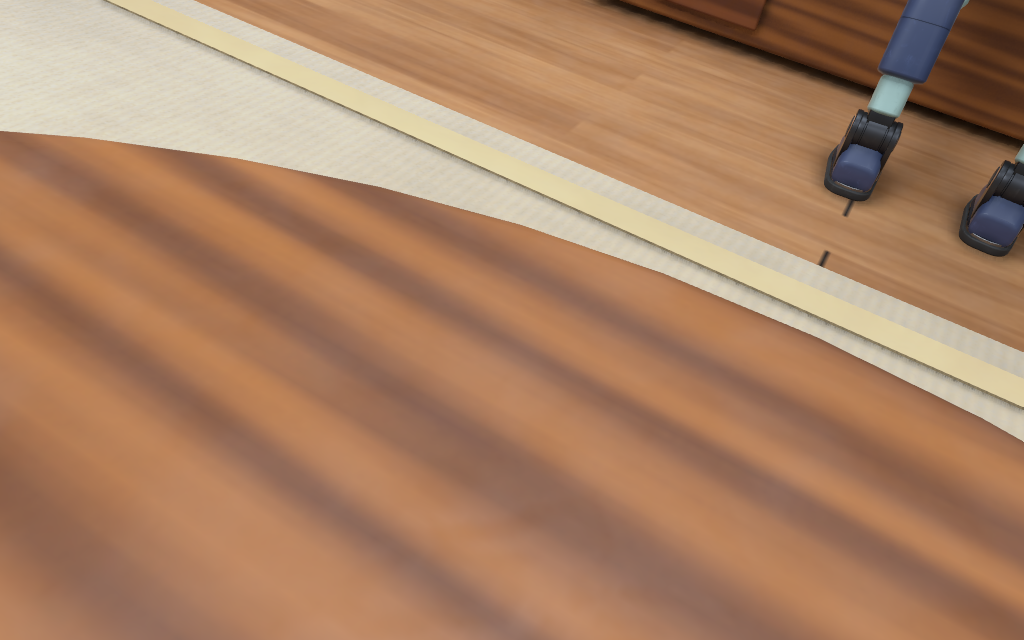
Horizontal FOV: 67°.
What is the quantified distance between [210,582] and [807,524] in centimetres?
18.3

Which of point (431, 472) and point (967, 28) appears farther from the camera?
point (967, 28)

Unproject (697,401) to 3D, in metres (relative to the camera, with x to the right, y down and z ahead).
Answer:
(0.069, 0.030, 0.288)

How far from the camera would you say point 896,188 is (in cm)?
140.8

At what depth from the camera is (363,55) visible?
58.97 inches

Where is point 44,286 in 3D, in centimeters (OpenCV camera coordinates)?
(-17.0, -1.2, 28.4)

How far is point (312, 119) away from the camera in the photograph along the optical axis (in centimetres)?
126.8

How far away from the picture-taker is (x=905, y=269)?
1.22 m

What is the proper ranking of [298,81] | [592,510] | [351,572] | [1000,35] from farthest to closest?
[1000,35] > [298,81] > [592,510] > [351,572]

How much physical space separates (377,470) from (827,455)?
15.8cm

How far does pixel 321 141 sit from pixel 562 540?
42.96 inches

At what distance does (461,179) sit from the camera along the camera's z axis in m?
1.20

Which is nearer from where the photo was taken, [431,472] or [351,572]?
[351,572]

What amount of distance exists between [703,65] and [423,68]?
0.63 metres

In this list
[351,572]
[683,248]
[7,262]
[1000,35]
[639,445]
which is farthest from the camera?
[1000,35]

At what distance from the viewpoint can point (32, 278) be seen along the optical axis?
0.29 meters

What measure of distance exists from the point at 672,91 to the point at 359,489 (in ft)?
4.86

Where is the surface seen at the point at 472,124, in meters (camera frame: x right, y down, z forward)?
(-0.067, -0.334, 1.331)

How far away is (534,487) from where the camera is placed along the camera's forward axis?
249 millimetres

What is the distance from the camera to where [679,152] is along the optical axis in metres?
1.39

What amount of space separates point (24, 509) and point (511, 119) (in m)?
1.25

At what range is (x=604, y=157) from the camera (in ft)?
4.40
